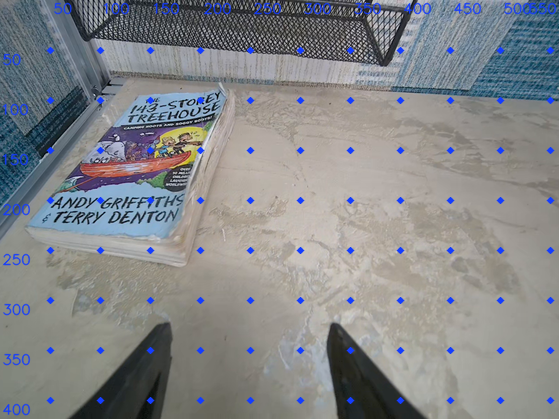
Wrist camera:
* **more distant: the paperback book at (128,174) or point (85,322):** The paperback book at (128,174).
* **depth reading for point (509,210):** 262mm.
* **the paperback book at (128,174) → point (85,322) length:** 110mm.
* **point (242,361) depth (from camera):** 148mm.
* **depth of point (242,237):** 200mm.
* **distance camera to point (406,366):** 164mm.
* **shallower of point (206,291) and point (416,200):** Point (206,291).
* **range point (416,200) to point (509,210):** 89mm.
